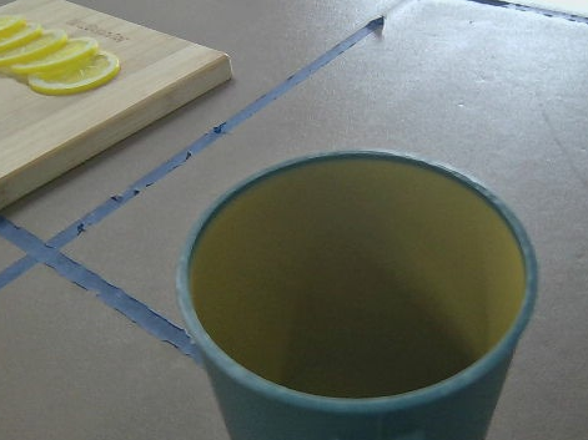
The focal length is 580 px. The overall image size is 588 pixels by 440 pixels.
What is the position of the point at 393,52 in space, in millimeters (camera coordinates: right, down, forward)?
(72, -120, 419)

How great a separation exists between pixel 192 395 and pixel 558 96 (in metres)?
0.284

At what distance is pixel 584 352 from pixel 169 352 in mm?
163

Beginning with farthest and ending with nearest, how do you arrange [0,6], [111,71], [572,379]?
[0,6] > [111,71] > [572,379]

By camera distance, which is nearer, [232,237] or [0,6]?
[232,237]

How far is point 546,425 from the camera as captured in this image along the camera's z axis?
19.4 centimetres

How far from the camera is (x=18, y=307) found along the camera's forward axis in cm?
26.2

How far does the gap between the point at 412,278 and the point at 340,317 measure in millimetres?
30

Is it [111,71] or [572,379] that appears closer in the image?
[572,379]

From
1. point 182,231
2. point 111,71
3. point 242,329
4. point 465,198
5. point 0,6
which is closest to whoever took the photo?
point 465,198

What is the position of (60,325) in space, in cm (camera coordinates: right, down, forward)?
(-9.9, 4.5, 25.1)

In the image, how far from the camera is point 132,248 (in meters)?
0.284

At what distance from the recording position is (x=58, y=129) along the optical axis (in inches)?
13.52

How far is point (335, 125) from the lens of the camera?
1.158 feet

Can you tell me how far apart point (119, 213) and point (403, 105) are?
0.600ft

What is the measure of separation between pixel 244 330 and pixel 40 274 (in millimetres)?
148

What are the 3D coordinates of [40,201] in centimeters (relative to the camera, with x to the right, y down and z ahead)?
(-13.5, -1.0, 31.9)

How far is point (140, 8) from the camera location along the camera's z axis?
1.710 feet

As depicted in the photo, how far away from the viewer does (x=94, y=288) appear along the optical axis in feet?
0.873

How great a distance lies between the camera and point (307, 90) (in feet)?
1.272

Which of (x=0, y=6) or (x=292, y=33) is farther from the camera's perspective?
(x=0, y=6)

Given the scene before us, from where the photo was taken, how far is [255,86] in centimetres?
39.8

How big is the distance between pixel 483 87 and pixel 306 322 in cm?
24.8
